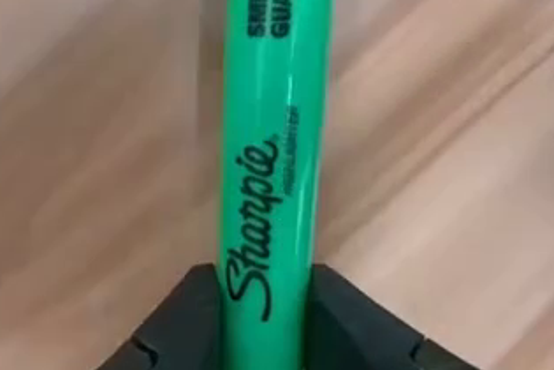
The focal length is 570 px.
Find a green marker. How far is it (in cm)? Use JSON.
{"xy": [273, 138], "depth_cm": 8.4}
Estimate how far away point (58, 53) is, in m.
0.095
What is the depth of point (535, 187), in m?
0.120
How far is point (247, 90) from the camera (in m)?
0.083
